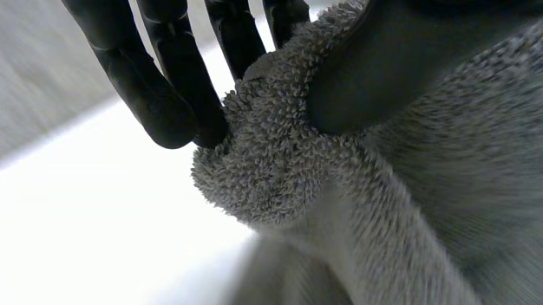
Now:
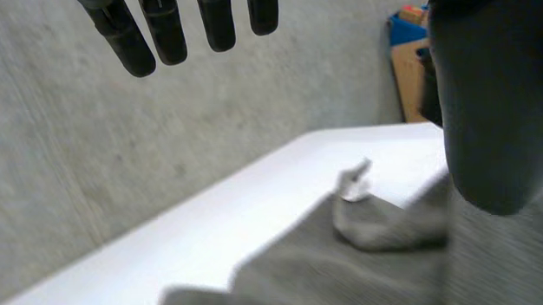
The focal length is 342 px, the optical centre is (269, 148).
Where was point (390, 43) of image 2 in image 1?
out of view
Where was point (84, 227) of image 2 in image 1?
[31, 116]
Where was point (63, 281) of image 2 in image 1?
[17, 172]
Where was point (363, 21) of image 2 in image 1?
out of view
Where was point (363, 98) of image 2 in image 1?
out of view
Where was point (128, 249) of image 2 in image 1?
[85, 138]
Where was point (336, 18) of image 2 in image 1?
out of view
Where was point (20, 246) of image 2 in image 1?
out of view
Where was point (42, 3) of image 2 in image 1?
out of view
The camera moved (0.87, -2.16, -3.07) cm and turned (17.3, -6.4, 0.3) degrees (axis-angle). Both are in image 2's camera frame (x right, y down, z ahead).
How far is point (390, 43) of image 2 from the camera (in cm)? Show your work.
Same point in image 1: out of view, so can't triangulate
Estimated depth ≈ 136.0 cm
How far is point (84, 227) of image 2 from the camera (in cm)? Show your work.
Same point in image 1: (31, 116)
Lens distortion: small
With the camera's turn undone = (31, 116) rotated by (-17.3, 6.4, -0.3) degrees = (81, 220)
Parallax in y = 220 − 227 = -7 px, too small to triangulate
Estimated depth ≈ 64.5 cm
